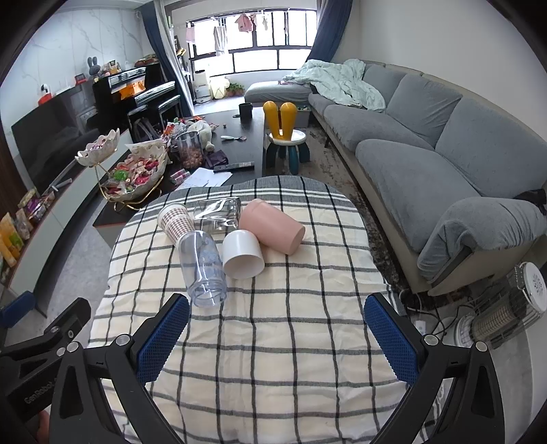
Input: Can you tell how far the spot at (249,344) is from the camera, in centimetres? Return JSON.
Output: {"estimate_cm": 28.4}
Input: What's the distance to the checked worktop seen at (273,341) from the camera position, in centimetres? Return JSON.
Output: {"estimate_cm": 28.7}
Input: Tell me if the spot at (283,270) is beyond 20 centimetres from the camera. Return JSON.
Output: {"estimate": true}
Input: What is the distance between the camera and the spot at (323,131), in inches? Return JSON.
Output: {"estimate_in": 80.1}
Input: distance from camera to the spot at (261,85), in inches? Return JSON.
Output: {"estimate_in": 84.6}
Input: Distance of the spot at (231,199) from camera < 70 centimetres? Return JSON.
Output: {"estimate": true}
